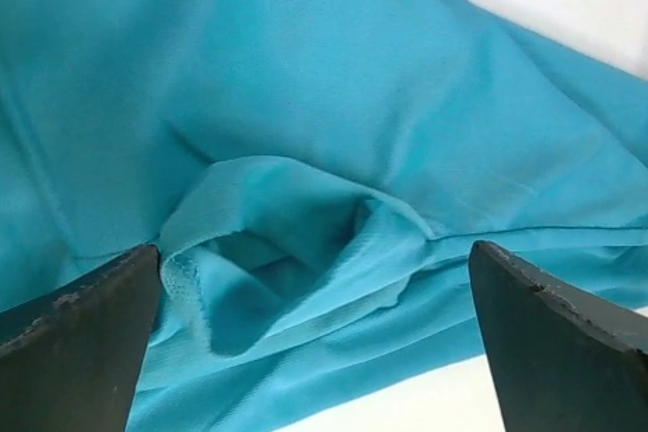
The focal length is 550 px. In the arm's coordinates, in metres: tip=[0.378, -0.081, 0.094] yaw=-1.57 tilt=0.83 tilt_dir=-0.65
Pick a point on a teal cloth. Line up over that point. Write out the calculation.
Teal cloth: pixel (186, 74)
Going straight down, the gripper lands at: (225, 198)
Error right in the picture ≈ -0.006 m
Error up in the picture ≈ 0.043 m
Picture right, in the arm's axes = (cos(yaw), sin(yaw)) = (cos(-1.57), sin(-1.57)) = (0.001, -1.000)
Picture up, in the arm's axes = (-sin(yaw), cos(yaw)) = (1.000, 0.001)
Move = error right × picture right + error up × picture up = -0.006 × (0.001, -1.000) + 0.043 × (1.000, 0.001) = (0.043, 0.006) m
Goal = tip + move = (0.378, -0.081) + (0.043, 0.006) = (0.421, -0.075) m
Length of the move = √(0.043² + 0.006²) = 0.043 m
Lined up to begin with (within 0.02 m)? 0.043 ≥ 0.02, so no
